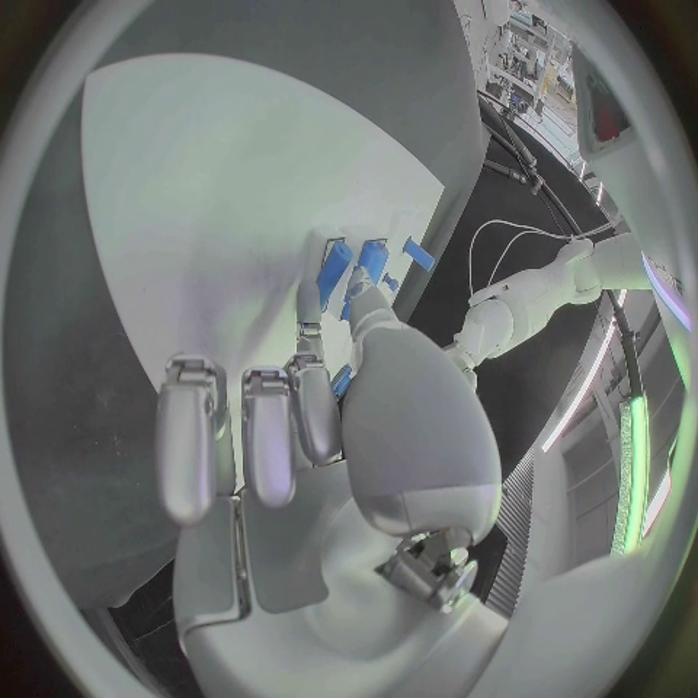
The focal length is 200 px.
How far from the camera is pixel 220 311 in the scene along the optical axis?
0.09 metres

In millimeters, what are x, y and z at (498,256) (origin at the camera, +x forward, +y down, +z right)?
(537, -262, 556)

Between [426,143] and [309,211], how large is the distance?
16.5cm

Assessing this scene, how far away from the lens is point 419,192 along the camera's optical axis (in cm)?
20.1

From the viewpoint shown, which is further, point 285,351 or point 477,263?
point 477,263

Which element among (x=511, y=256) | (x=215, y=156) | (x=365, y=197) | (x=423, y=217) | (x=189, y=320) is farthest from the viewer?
(x=511, y=256)

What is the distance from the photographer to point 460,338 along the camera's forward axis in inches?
14.21

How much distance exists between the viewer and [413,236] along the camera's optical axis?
263 mm

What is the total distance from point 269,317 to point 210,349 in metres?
0.04

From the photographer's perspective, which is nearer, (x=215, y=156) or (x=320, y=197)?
(x=215, y=156)

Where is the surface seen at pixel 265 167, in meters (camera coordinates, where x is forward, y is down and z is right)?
(0.069, -0.064, -0.034)

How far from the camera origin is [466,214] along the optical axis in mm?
559

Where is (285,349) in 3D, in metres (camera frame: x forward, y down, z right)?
(0.167, 0.001, -0.049)

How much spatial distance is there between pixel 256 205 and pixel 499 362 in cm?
108.1

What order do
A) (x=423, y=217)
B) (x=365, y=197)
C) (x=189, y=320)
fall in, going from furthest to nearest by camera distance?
(x=423, y=217), (x=365, y=197), (x=189, y=320)

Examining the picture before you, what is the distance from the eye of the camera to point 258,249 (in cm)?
9.2

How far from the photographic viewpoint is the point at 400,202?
179mm

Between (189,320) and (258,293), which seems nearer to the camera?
(189,320)

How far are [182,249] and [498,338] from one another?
1.482 feet

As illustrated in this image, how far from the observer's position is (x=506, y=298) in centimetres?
30.8

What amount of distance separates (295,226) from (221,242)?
44mm

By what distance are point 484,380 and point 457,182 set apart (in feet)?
2.71

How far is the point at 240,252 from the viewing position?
84mm
